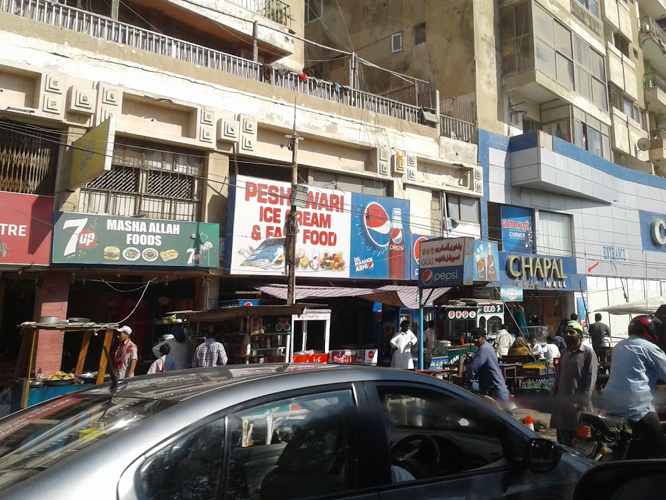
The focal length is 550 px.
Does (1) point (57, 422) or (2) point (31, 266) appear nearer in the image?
(1) point (57, 422)

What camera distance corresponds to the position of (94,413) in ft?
7.37

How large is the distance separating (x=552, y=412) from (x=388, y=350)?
31.7 ft

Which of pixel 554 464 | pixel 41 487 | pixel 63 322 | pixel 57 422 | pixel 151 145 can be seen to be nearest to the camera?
pixel 41 487

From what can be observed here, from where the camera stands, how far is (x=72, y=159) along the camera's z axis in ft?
37.5

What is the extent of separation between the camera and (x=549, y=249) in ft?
70.0

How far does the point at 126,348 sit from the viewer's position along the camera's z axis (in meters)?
9.69

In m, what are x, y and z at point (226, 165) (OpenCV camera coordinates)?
(-2.66, -2.10, 13.93)

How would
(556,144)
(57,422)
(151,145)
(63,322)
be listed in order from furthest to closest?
1. (556,144)
2. (151,145)
3. (63,322)
4. (57,422)

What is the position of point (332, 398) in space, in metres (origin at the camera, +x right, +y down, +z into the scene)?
(0.00, 0.65, 2.41)

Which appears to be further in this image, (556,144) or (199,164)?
(556,144)

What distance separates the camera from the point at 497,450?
2954 millimetres

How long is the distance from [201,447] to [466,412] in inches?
60.1

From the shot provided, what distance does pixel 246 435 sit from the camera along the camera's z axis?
7.12ft

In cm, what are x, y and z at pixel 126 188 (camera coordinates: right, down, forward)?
(-464, -138, 1255)

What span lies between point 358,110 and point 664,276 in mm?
18763

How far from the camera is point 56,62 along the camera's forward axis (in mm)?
11866

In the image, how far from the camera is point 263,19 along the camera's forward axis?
1595 centimetres

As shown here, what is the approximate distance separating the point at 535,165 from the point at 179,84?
12.5 meters

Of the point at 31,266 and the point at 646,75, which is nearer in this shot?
the point at 31,266

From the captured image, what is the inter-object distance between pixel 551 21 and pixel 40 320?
20.3 meters

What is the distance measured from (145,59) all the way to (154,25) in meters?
2.35

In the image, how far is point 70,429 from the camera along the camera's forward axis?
2167mm
